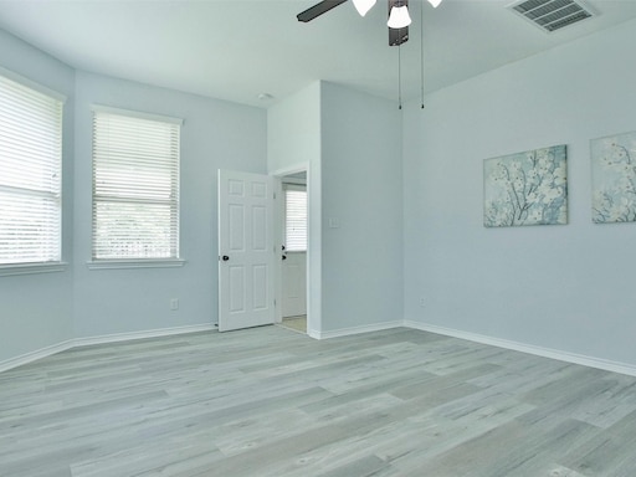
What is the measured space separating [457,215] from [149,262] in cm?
359

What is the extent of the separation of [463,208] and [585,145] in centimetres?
132

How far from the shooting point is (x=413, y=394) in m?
2.96

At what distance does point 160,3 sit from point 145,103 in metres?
1.78

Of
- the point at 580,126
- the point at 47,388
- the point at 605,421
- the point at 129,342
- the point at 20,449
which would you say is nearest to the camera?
the point at 20,449

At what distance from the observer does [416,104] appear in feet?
17.2

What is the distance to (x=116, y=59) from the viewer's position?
4.03 m

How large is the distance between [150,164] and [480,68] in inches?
149

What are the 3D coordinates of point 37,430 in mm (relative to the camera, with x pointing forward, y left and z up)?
(2378, 1650, -1130)

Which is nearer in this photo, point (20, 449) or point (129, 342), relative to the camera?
point (20, 449)

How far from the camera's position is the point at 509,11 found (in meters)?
3.28

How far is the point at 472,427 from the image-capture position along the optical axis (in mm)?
2443

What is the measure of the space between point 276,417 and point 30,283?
110 inches

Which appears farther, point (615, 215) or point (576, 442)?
point (615, 215)

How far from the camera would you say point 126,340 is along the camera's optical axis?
177 inches

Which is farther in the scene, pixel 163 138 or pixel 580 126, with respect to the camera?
pixel 163 138

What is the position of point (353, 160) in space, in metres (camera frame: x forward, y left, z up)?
(4.93, -0.42, 0.93)

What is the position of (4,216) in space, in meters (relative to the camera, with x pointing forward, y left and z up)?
(3.53, 2.75, 0.19)

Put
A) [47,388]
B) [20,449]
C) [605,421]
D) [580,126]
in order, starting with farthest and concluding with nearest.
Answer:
1. [580,126]
2. [47,388]
3. [605,421]
4. [20,449]

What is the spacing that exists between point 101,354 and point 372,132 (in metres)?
3.88

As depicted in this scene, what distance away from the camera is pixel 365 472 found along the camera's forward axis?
1.97 meters

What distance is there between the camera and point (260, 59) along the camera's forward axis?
13.3ft

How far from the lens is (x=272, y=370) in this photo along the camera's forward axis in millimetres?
3489
